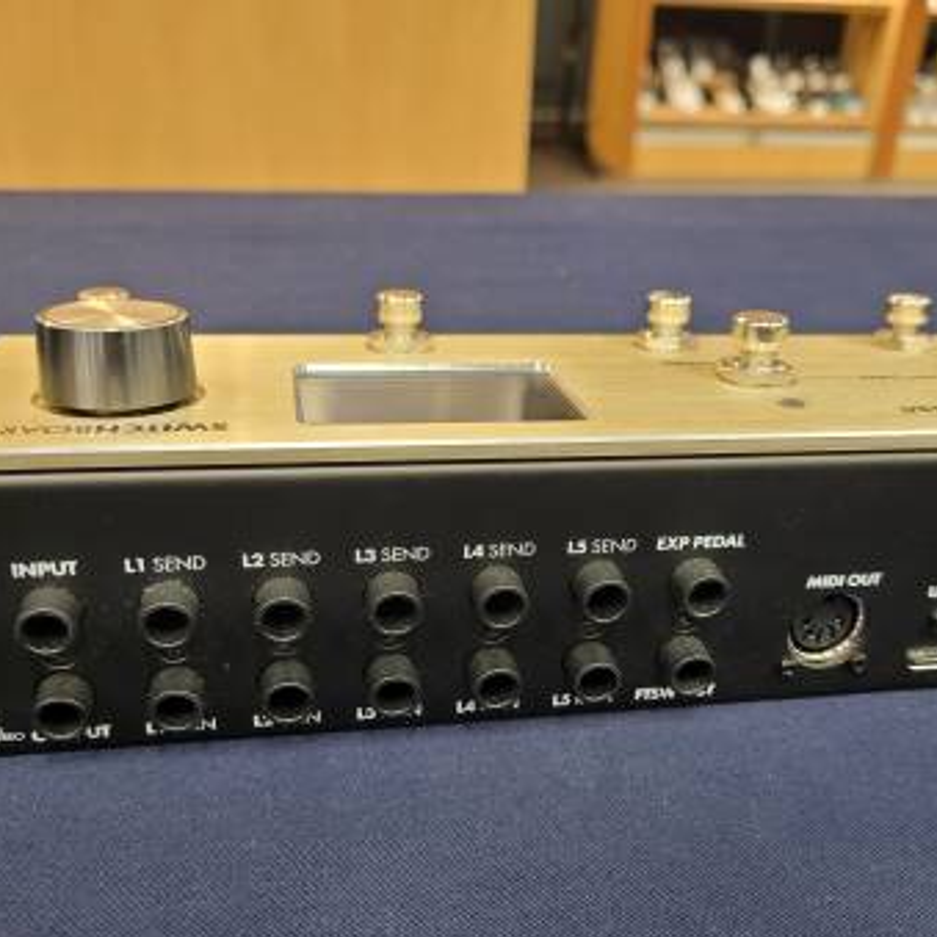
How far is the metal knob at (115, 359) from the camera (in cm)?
20.6
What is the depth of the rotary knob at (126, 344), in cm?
20.6
